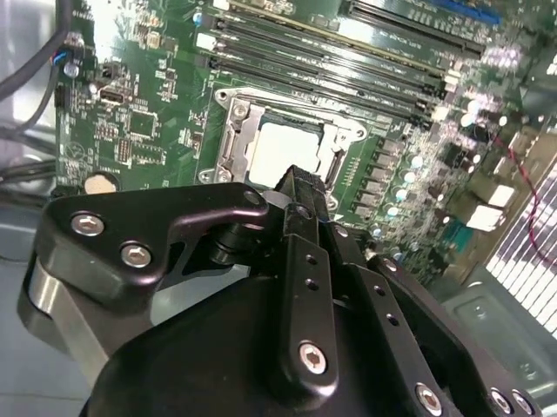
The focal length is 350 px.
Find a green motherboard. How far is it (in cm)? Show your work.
Position in the image: (381, 95)
Edge pixels: (57, 140), (490, 140)
Size in the image = 490 - 57 = 433 px
Physical size ≈ 28.8 cm
Depth = focal length × physical size / size in the image = 350 × 28.8 / 433 = 23.3 cm
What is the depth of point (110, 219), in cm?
7.7
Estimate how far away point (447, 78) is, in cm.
20.4
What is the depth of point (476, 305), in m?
0.239
